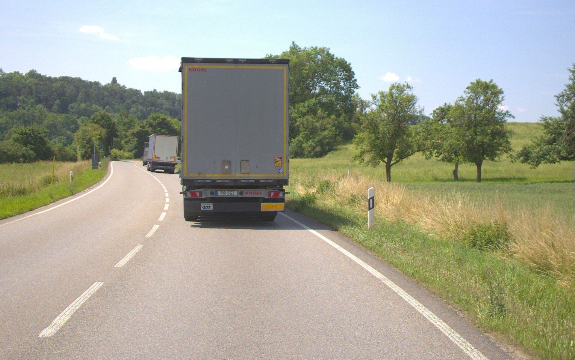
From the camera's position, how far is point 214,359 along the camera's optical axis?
26.4 feet

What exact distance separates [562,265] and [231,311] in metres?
5.17

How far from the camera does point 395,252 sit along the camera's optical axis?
1723 cm

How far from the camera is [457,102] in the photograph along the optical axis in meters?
68.8

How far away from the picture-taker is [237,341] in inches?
345

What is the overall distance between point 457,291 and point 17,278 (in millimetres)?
5657

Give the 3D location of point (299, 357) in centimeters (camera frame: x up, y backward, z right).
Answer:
(-143, -813, 11)

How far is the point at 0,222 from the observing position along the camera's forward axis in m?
25.1

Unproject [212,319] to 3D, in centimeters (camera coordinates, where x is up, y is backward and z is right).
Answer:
(-139, -1005, -72)

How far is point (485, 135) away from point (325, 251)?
43.5 metres

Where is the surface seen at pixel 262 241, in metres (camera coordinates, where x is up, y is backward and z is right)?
(-1.25, -19.93, -0.45)

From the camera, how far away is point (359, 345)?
860 cm

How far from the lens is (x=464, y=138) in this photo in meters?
59.5

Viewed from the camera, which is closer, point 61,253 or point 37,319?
point 37,319

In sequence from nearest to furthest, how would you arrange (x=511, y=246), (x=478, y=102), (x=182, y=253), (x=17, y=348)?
(x=17, y=348) < (x=511, y=246) < (x=182, y=253) < (x=478, y=102)

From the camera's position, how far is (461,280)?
514 inches

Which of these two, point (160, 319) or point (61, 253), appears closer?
point (160, 319)

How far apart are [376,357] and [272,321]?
203cm

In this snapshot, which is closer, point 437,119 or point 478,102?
point 478,102

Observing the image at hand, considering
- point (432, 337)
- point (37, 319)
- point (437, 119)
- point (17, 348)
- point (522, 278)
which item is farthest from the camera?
point (437, 119)

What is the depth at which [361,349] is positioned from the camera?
8.56 m

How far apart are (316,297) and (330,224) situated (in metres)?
14.2

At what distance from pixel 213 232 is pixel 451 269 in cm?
913
